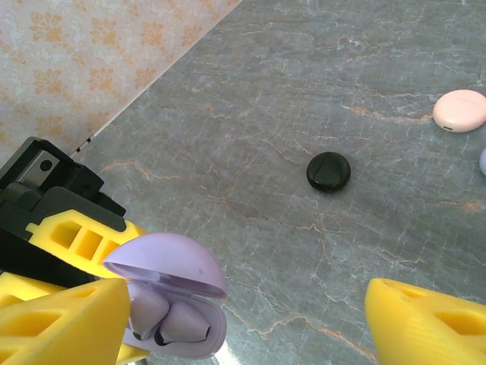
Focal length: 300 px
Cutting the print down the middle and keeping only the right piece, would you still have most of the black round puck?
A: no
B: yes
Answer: B
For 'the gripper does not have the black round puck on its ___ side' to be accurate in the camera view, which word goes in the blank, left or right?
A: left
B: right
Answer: A
